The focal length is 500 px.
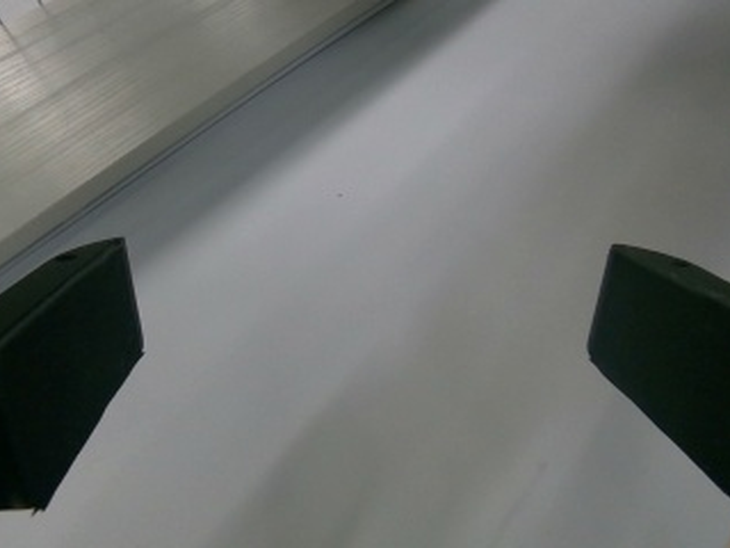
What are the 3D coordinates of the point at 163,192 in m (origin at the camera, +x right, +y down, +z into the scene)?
(-0.088, -0.035, 0.210)

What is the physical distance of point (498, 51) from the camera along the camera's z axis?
262 millimetres

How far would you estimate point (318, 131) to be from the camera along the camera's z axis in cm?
23.0

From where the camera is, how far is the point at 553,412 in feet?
0.509

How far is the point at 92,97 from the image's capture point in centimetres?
22.6

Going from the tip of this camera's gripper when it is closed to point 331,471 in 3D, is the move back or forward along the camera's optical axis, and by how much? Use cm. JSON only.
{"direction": "forward", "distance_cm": 3.3}

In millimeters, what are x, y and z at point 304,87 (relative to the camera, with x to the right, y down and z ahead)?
(-31, -94, 248)

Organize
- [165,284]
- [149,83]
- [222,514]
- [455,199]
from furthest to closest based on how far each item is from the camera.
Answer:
[149,83] > [455,199] > [165,284] > [222,514]

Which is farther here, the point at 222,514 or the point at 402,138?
the point at 402,138

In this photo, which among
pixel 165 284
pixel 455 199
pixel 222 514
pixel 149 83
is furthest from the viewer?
pixel 149 83

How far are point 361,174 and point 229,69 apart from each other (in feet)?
0.285

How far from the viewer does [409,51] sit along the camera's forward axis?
26.3 cm

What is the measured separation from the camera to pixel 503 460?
0.147 m

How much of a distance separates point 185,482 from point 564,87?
235 millimetres

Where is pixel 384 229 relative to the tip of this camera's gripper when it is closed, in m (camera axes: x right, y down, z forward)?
(0.005, -0.020, 0.084)

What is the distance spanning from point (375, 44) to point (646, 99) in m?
0.136

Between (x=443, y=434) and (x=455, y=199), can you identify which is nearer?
(x=443, y=434)

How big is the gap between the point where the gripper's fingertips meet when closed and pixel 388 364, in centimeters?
5.9

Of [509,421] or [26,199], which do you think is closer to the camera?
[509,421]

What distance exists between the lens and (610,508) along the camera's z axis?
140 millimetres

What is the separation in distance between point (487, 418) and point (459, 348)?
0.080ft

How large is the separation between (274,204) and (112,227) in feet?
0.224

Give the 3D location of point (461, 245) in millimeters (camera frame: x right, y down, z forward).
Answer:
(36, -11, 192)

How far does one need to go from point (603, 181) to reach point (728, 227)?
4.7cm

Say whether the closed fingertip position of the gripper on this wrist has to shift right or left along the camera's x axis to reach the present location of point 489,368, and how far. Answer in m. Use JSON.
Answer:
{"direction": "right", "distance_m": 0.038}

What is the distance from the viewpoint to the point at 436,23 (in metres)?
0.277

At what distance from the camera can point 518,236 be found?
19.4cm
